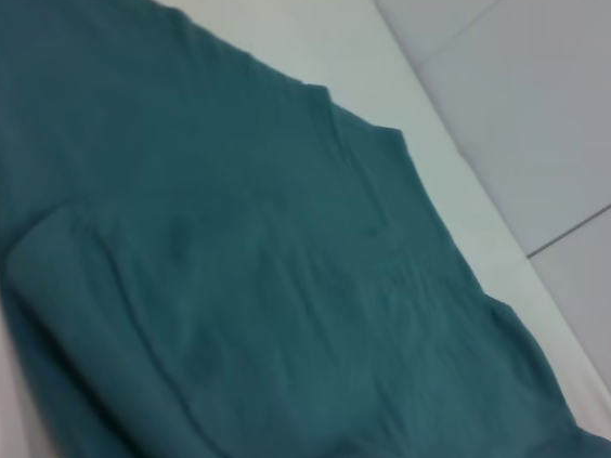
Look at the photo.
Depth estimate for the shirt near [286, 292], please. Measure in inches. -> The range from the camera to the shirt near [286, 292] is 14.5 inches.
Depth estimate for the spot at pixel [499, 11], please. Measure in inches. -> The range from the camera to the spot at pixel [499, 11] is 41.8 inches.
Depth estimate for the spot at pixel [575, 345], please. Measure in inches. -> The range from the camera to the spot at pixel [575, 345] is 35.1 inches.
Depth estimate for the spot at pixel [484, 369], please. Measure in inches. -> The range from the camera to the spot at pixel [484, 369] is 21.4 inches.
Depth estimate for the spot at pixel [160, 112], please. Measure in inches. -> The range from the camera to the spot at pixel [160, 112] is 14.9 inches.
